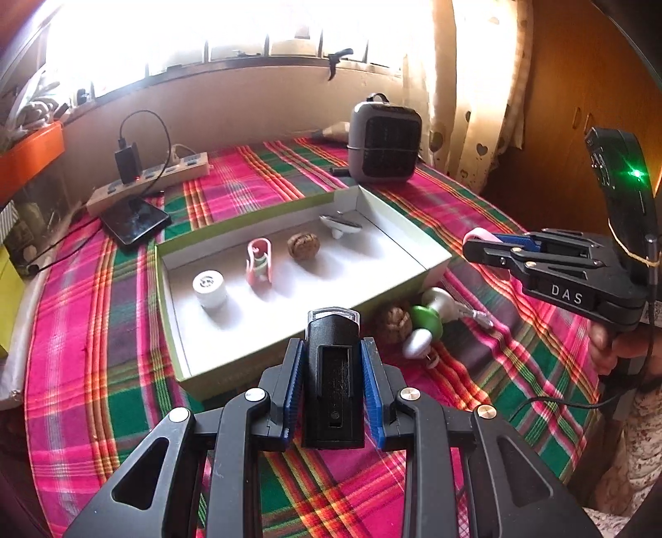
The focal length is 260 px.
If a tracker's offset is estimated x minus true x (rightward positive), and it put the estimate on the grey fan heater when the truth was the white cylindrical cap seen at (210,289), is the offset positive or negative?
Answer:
positive
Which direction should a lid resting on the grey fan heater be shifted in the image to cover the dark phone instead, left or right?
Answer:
left
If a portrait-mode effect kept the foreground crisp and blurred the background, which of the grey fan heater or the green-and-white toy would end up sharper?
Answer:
the green-and-white toy
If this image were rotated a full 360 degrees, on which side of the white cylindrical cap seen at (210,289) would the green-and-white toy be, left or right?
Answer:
right
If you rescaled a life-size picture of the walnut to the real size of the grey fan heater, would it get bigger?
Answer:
yes
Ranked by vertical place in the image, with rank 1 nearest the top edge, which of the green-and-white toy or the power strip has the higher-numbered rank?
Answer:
the green-and-white toy
